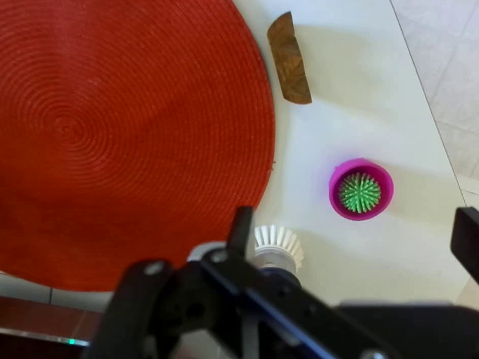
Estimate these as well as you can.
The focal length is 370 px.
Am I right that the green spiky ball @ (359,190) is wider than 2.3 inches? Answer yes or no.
no
